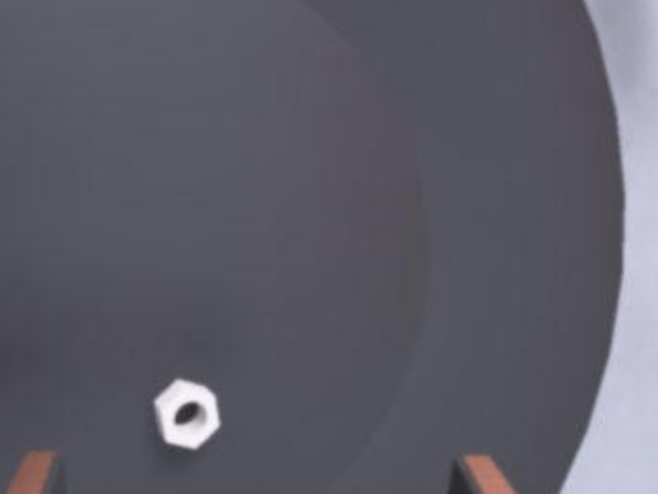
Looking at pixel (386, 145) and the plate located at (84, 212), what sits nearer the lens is the plate located at (84, 212).
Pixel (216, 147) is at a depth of 0.16 metres.
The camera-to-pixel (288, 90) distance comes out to 0.17 metres.
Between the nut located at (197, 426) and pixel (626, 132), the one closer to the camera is the nut located at (197, 426).
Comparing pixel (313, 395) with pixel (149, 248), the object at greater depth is pixel (313, 395).
